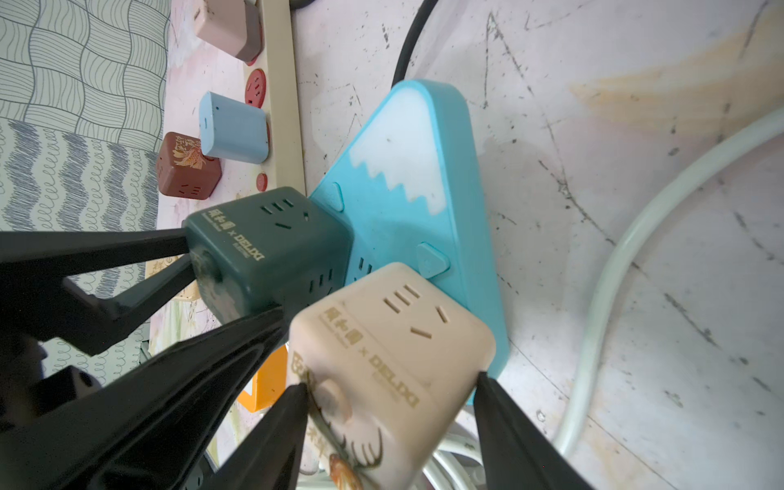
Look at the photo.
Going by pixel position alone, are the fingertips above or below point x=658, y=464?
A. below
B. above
B
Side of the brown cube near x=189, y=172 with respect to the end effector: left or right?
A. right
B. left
B
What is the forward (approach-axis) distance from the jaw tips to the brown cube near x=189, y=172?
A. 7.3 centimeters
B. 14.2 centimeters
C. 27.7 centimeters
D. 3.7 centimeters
C
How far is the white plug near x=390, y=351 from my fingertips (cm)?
2.1 centimeters
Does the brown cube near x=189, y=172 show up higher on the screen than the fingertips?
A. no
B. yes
B
